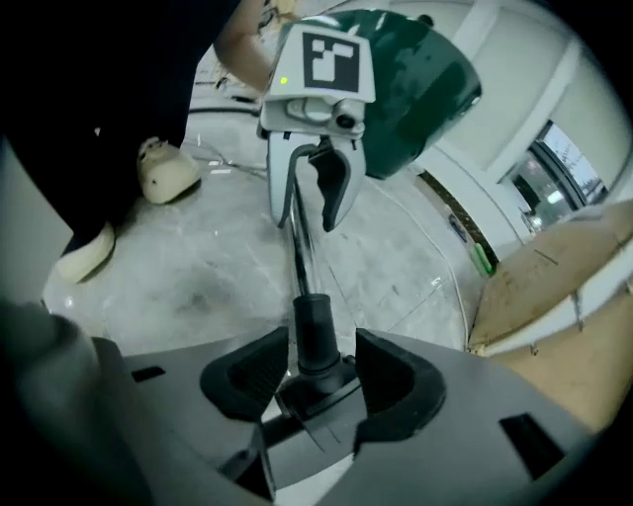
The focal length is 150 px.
The spot at column 378, row 250 appears at a camera distance of 0.31 m.
The spot at column 211, row 145 lies at roughly 0.31 m from the camera.
The camera's distance to the spot at column 425, row 247 is greater than its distance to the spot at column 346, row 216 by 0.08 m.
The camera sees the spot at column 185, row 197 at a depth of 0.21 m.
The distance between the lens and the spot at column 286, row 319 is 0.18 m.
